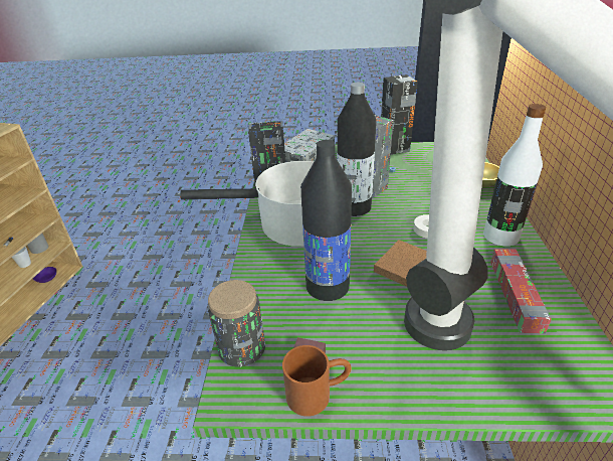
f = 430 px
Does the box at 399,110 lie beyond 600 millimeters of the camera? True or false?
true
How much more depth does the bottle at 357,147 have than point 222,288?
272 millimeters
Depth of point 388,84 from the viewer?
1242 millimeters
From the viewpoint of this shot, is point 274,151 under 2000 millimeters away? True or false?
true
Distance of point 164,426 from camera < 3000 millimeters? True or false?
true
